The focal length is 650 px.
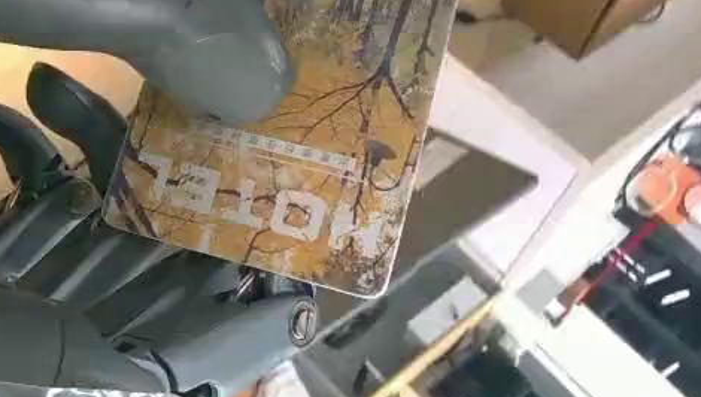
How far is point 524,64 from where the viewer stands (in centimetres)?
91.2

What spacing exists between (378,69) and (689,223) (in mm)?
677

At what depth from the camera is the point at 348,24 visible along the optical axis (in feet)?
0.397

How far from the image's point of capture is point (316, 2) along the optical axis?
0.122m

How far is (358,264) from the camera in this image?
0.121m

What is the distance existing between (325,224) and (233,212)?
1.8 cm

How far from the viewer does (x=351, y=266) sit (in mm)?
121

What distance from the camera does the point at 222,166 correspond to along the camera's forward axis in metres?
0.121

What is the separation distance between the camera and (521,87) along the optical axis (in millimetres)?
889

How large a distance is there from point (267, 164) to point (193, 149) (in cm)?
1.5

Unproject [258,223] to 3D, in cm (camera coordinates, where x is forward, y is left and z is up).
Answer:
(12.0, 1.8, -0.5)

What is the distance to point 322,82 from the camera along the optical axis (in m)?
0.120

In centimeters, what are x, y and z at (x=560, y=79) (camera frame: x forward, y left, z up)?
(90.1, -27.7, 16.0)

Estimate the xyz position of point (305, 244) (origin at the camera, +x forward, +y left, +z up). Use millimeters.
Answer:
(120, 9, -8)

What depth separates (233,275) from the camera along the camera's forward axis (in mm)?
132
